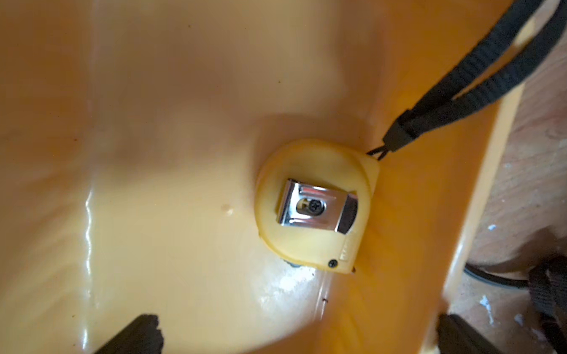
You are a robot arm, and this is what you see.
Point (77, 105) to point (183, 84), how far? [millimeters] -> roughly 50 millimeters
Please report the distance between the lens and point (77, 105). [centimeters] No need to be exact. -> roughly 13 centimeters
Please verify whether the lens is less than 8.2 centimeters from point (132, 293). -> nope
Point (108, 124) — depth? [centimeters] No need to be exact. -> roughly 14 centimeters
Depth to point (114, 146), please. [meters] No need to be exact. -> roughly 0.14 meters
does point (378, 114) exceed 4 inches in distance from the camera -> yep
